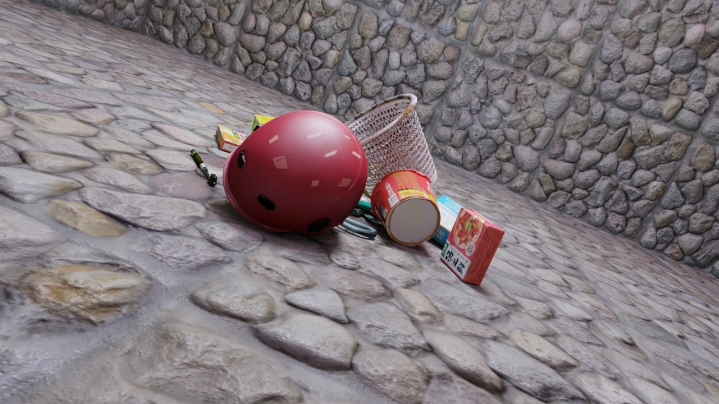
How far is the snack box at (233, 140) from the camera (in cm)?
124.5
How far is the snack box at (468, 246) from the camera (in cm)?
98.1
